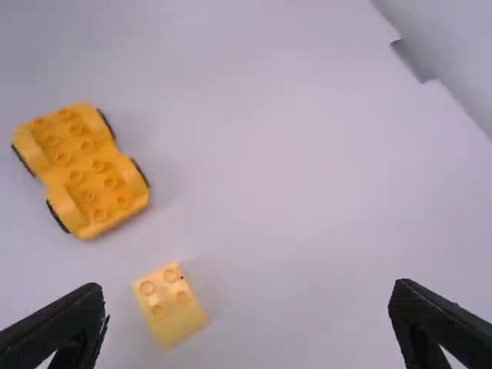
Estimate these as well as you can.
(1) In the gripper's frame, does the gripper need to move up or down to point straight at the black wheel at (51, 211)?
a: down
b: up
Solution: a
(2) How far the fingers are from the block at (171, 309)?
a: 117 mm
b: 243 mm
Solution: a
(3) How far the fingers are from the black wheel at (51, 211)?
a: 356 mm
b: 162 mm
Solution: b
